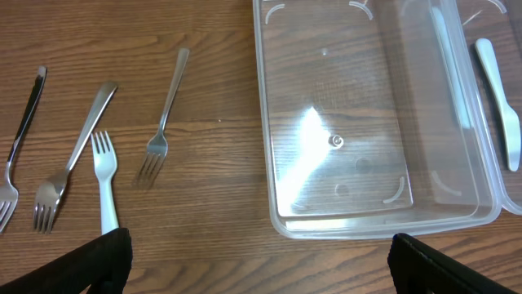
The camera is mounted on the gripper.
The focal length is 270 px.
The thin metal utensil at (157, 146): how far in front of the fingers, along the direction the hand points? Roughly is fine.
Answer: 21 cm
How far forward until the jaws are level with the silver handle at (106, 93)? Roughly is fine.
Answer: 25 cm
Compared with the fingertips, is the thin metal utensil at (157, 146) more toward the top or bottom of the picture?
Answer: top
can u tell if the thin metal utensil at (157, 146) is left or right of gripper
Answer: left
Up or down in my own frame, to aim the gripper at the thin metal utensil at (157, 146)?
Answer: down
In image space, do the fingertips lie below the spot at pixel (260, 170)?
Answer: yes
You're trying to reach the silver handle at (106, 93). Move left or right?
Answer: left
